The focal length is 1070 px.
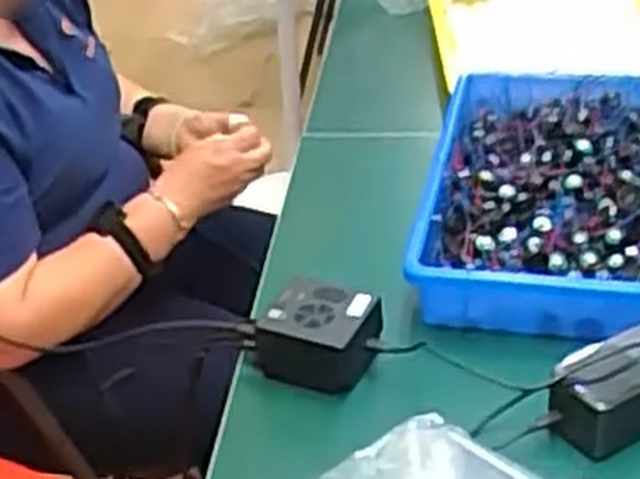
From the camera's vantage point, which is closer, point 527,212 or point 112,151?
point 527,212

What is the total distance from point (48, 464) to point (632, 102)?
0.736 meters

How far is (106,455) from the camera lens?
1249 millimetres

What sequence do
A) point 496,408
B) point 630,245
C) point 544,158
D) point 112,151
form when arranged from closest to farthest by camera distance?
point 496,408 < point 630,245 < point 544,158 < point 112,151

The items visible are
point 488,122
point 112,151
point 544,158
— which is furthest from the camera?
point 112,151

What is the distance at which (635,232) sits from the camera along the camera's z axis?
904 millimetres

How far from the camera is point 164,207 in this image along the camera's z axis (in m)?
1.157

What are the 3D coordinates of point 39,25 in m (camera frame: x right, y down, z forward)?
(-0.307, -0.234, 1.170)

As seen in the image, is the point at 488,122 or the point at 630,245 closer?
the point at 630,245

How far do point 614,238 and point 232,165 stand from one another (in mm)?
477

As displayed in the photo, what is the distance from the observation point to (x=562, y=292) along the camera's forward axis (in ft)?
2.738

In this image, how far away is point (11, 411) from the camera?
3.818 feet

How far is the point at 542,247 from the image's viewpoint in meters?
0.903

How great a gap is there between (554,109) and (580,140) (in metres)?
0.078

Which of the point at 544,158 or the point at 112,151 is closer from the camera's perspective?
the point at 544,158

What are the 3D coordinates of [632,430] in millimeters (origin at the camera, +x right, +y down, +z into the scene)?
(216, 132, 742)

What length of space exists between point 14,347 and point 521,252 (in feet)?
1.605

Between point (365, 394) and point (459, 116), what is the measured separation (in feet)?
1.332

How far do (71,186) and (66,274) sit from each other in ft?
0.589

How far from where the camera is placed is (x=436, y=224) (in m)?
0.973

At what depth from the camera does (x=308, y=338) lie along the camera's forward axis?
31.75 inches

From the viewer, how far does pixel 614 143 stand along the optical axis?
39.06 inches

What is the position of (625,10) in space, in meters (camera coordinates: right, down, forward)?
(0.388, -0.291, 1.377)
